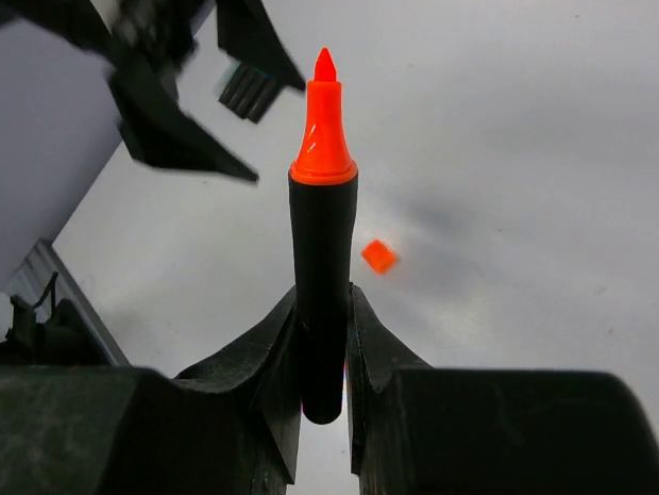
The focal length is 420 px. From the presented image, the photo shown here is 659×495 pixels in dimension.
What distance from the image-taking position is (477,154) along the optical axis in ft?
1.465

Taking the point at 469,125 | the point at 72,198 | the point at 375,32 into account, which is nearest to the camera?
the point at 469,125

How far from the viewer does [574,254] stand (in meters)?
0.371

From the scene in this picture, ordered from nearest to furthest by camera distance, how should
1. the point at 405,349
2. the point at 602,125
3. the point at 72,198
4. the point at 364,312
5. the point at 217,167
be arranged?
the point at 405,349
the point at 364,312
the point at 217,167
the point at 602,125
the point at 72,198

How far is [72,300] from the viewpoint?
0.705 meters

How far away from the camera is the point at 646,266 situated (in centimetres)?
34.1

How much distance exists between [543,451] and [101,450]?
3.2cm

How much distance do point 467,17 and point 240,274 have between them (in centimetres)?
43.6

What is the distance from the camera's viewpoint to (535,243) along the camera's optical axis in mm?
390

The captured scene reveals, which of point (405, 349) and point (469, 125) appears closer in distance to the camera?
point (405, 349)

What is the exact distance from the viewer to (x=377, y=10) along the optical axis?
59.0cm

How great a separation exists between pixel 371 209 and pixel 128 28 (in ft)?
1.011

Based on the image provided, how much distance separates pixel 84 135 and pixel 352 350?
88.7 cm

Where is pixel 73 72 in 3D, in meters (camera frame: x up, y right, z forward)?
(0.310, -0.454, 0.743)

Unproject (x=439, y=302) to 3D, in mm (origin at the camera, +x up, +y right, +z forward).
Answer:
(-55, 111, 417)

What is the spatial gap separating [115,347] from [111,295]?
0.299 feet

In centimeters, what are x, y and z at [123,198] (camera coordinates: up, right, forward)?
(8.7, -36.6, 74.8)

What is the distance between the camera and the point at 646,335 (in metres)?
0.327

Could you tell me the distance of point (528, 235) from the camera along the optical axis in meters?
0.395

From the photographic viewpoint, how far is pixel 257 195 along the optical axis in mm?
588

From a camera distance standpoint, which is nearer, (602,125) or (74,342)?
(602,125)

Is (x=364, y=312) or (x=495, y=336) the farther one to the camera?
(x=495, y=336)

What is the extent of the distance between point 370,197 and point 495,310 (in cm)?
19.3
